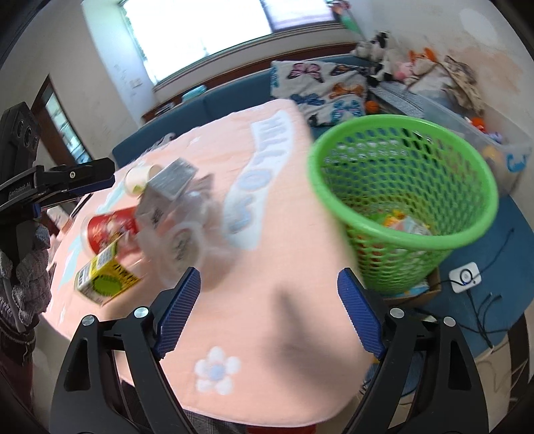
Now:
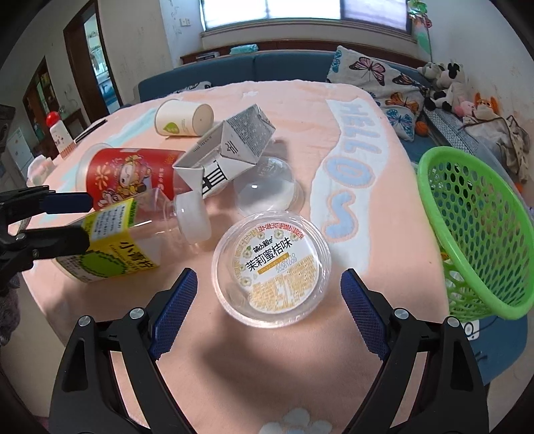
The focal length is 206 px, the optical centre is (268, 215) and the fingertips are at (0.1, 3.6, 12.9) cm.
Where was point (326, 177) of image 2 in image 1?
[236, 190]
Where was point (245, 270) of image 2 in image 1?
[176, 262]
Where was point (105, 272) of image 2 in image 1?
[110, 291]
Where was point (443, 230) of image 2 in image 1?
[326, 198]
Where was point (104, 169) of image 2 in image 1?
[97, 230]
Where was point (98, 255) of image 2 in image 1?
[102, 279]
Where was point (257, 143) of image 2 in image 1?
[174, 186]
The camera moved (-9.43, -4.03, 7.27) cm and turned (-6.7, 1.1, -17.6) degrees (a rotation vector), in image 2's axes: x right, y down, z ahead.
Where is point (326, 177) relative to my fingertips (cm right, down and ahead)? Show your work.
Same point in image 1: (236, 190)
Lens distortion: small
Without the rotation = (236, 190) rotated by (6.7, -1.1, 17.6) degrees = (244, 156)
Parallax in x = 244 - 326 = -82 px
Pixels from centre = 244 - 268 = -24 px
Depth = (focal length * move right - pixels from centre * move ahead) / parallax = (206 * (-9.43) - (-24) * 7.27) / (-82) = (-1942.58 - (-174.48)) / (-82) = -1768.1 / (-82) = 21.6 cm
Right of the camera ~ 6.3 cm
Down from the camera ~ -4.2 cm
Offset = (right, down, depth) - fingertips = (6.3, -4.2, 21.6) - (0.1, 3.6, 12.9) = (6.2, -7.8, 8.7) cm
Between the fingers? no
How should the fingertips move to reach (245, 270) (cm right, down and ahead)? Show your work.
Same point in image 1: (176, 262)
Lens distortion: too large to triangulate
Estimated depth ~ 12.6 cm
Right of the camera ~ -1.5 cm
Down from the camera ~ 3.5 cm
Offset = (right, down, depth) - fingertips = (-1.5, 3.5, 12.6) - (0.1, 3.6, 12.9) = (-1.6, -0.1, -0.3) cm
Between the fingers? yes
